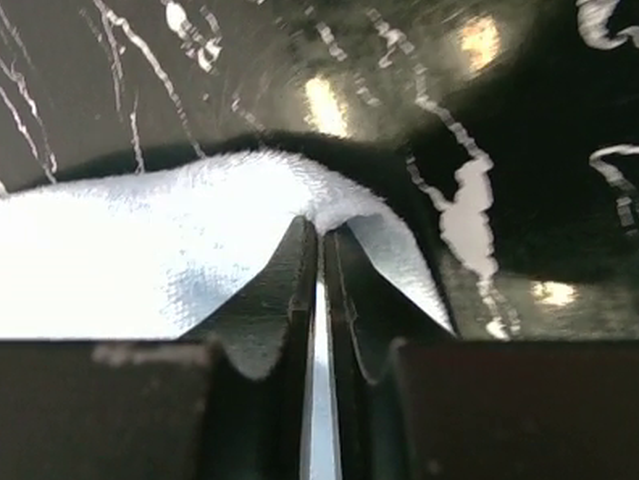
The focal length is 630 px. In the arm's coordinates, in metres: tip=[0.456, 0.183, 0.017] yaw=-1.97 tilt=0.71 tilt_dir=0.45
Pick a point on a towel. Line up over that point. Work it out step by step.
Towel: at (125, 257)
Going straight down, the gripper lands at: (320, 234)
Error right in the picture ~ -0.069 m
Error up in the picture ~ -0.029 m
Picture right, in the arm's axes = (cos(yaw), sin(yaw)) = (cos(-1.97), sin(-1.97)) = (-0.389, -0.921)
Picture up, in the arm's axes = (-sin(yaw), cos(yaw)) = (0.921, -0.389)
Move = error right * picture right + error up * picture up = -0.069 * (-0.389, -0.921) + (-0.029) * (0.921, -0.389) = (0.000, 0.075) m
New position = tip + move = (0.456, 0.183) + (0.000, 0.075) = (0.456, 0.258) m
Distance to move = sqrt(0.000**2 + 0.075**2) = 0.075 m
Lined up before the move (within 0.02 m)? 0.075 >= 0.02, so no
